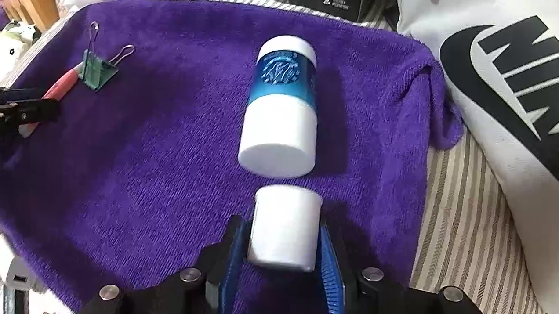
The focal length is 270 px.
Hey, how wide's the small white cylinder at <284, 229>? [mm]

28

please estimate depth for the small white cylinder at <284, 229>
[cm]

10

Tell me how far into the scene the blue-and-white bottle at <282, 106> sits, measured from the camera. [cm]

12

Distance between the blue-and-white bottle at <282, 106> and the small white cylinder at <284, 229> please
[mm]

54

